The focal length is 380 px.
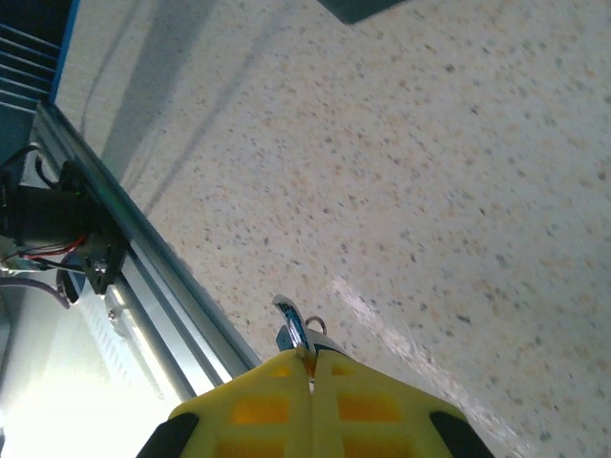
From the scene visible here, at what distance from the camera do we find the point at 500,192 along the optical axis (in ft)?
0.494

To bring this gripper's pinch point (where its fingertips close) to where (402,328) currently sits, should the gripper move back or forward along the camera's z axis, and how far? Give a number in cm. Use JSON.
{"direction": "forward", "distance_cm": 8.1}

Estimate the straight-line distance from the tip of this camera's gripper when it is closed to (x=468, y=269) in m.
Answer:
0.094

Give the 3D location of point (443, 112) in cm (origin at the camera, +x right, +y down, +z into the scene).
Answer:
(6.2, -5.5, 16.8)

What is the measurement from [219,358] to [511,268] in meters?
0.195

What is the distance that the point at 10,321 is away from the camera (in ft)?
2.042

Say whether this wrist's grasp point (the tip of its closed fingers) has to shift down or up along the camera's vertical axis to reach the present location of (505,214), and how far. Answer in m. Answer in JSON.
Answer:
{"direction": "up", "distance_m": 0.042}

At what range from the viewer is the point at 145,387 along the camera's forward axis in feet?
1.042

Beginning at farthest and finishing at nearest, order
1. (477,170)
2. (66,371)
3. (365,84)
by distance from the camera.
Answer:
(66,371) > (365,84) > (477,170)

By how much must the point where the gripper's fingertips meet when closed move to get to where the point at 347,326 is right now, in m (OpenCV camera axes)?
(0.019, 0.014, 0.100)

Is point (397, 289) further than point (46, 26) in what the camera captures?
No

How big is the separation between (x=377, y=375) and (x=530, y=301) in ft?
0.313

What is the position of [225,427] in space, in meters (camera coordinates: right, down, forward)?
(-0.013, 0.032, 0.060)

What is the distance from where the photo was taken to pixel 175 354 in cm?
29.5

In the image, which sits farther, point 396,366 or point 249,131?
point 249,131

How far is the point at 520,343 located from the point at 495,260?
3.3cm

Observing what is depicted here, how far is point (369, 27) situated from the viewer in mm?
197

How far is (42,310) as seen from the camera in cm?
51.5

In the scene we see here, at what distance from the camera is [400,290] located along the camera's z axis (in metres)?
0.176

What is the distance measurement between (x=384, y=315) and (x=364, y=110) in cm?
10.6

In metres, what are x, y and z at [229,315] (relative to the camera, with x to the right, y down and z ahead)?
(-0.053, 0.056, 0.254)

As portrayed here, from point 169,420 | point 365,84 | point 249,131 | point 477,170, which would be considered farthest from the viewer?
point 249,131

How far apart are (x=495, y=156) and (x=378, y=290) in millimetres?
79

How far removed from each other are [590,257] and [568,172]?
3.2 centimetres

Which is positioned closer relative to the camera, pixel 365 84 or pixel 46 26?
pixel 365 84

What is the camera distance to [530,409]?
0.138m

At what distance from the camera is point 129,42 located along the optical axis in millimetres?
396
